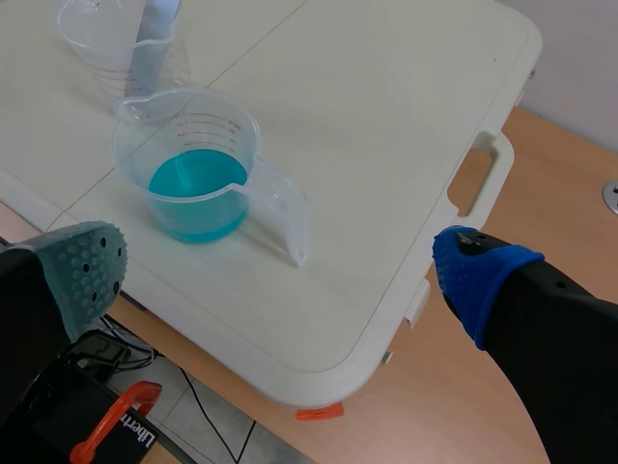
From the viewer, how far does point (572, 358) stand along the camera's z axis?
0.222 feet

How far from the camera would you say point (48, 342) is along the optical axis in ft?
0.278

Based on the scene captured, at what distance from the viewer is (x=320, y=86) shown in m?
0.403

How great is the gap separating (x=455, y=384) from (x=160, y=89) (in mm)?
487

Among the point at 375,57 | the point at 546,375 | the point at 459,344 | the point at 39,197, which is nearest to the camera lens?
the point at 546,375

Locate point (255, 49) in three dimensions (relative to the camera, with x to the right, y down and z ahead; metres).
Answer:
(-0.065, -0.200, 0.418)

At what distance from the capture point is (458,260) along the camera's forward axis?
0.100 meters

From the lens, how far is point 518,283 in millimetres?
82

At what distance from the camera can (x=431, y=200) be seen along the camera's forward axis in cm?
35.3

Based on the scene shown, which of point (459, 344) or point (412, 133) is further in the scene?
point (459, 344)

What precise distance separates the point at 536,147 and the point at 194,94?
64.7cm

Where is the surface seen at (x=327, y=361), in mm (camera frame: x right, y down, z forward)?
(10, 97, 279)

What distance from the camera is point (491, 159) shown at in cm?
41.2

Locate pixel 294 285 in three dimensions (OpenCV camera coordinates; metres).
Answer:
(-0.015, 0.044, 0.302)

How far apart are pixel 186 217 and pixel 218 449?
0.851 metres

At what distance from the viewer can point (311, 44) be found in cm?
43.0

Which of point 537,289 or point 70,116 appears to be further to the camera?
point 70,116

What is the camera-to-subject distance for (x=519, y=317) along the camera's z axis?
81 millimetres

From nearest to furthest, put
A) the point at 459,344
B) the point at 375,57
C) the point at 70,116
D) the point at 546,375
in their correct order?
the point at 546,375 < the point at 70,116 < the point at 375,57 < the point at 459,344

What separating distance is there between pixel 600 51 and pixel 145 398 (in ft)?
2.747

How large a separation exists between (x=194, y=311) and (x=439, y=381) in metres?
0.355

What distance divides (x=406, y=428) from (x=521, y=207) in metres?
0.400

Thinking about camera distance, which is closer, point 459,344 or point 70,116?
point 70,116
